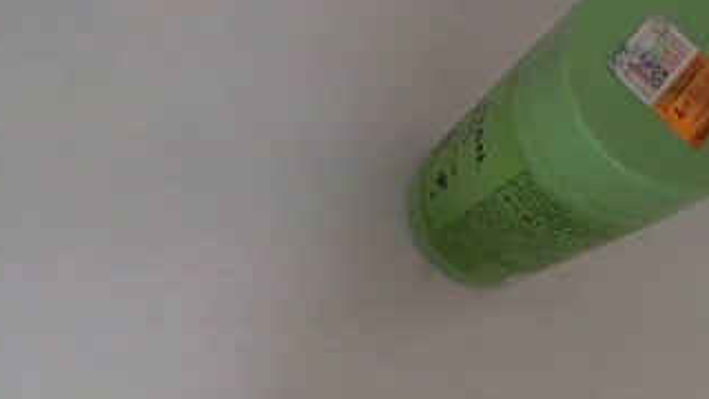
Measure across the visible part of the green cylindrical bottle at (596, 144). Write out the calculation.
Real size: about 4.5 cm
Edge pixels: (546, 35), (635, 229)
Apparent size = sqrt((635 - 546)^2 + (229 - 35)^2) = 213 px
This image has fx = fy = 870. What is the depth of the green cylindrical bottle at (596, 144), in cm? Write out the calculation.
Depth = focal length * real size / apparent size = 870 * 4.5 / 213 = 18.4 cm
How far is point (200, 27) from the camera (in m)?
0.271
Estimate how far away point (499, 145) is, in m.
0.198
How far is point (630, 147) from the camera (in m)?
0.167
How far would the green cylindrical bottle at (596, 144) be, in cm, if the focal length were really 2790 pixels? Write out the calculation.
Depth = focal length * real size / apparent size = 2790 * 4.5 / 213 = 58.9 cm
